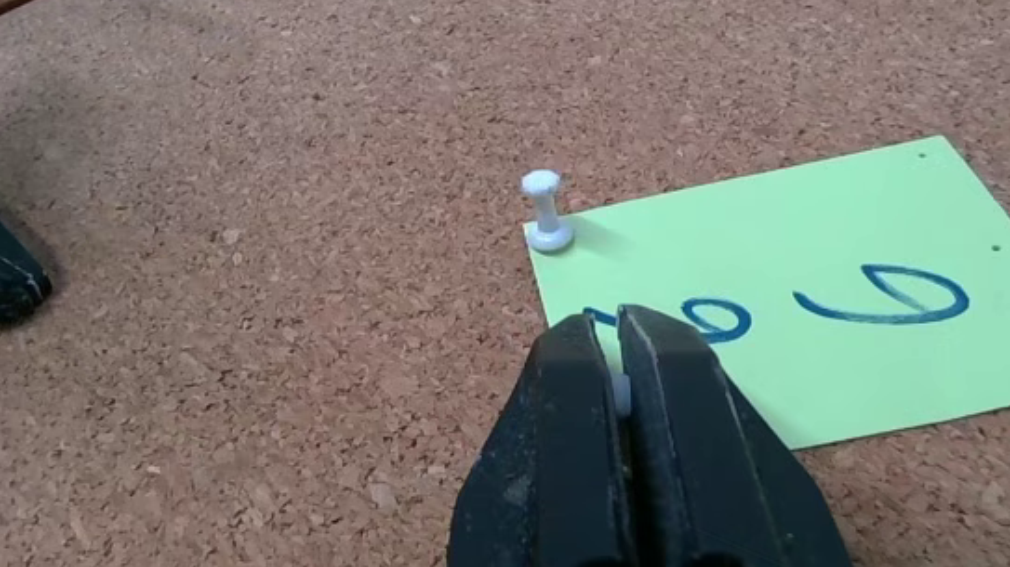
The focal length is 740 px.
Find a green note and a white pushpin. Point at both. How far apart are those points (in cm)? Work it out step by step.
Green note: at (878, 300), depth ≈ 11.1 cm
White pushpin: at (549, 235), depth ≈ 12.5 cm
Difference in the image plane ≈ 5.1 cm
Depth difference = 12.5 - 11.1 = 1.4 cm
Distance = √(difference in the image plane² + depth difference²) = √(5.1² + 1.4²) = 5.3 cm
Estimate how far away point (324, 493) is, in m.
0.104
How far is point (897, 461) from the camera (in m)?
0.095
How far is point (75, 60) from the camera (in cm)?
20.0
